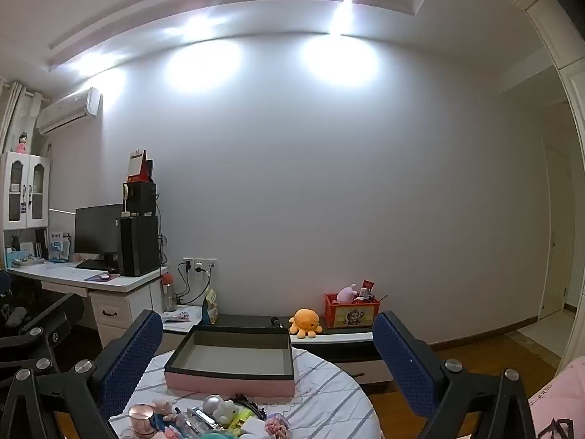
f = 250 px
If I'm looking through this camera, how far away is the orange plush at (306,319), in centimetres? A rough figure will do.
Estimated at 138 cm.
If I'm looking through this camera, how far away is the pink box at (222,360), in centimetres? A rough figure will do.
Estimated at 60 cm.
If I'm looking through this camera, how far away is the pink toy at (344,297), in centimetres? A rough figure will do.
Estimated at 149 cm.
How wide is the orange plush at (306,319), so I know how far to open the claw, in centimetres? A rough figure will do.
Just about 16 cm.
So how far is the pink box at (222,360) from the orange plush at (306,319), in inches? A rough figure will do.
I get 34 in.
